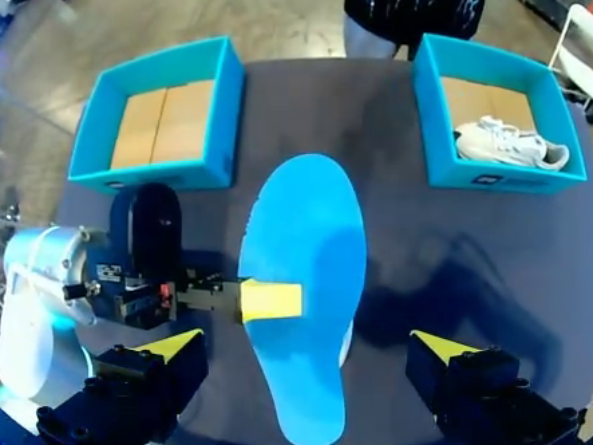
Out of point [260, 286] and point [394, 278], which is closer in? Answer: point [260, 286]
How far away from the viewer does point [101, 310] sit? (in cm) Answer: 18.6 cm
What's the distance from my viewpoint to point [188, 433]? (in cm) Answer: 49.3 cm
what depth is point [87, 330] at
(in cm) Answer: 56.0 cm
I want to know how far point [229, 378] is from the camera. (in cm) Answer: 50.8 cm
